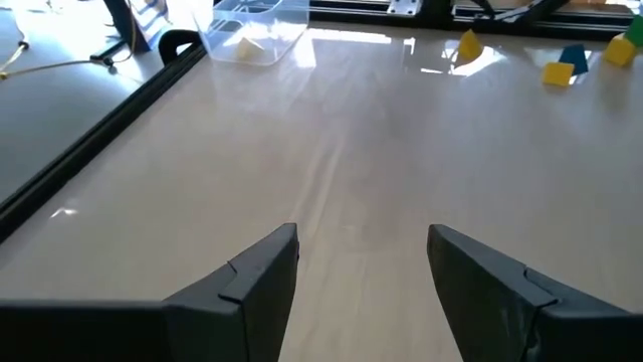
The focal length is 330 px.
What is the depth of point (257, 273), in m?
0.071
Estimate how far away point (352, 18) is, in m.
0.590
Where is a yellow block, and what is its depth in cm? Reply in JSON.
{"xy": [557, 71], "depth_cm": 43.1}
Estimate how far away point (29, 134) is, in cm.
182.4
